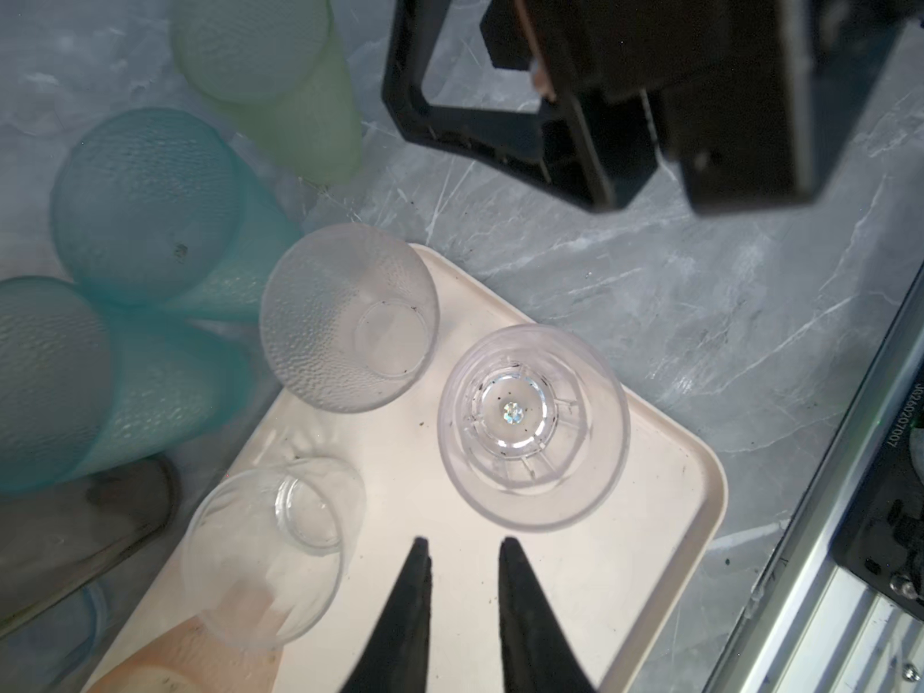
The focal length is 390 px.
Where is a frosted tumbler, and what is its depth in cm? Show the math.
Pixel: (345, 318)
Endpoints: (262, 300), (436, 337)
Apparent span = √((436 − 262)² + (337 − 300)²) = 178 px
True span ≈ 7.6 cm
Distance from the camera = focal length × true span ÷ apparent span = 390 × 7.6 ÷ 178 = 16.7 cm
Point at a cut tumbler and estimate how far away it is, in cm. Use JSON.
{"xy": [530, 426], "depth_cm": 25.5}
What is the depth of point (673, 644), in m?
0.246
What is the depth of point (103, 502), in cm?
20.2
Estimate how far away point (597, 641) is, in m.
0.244
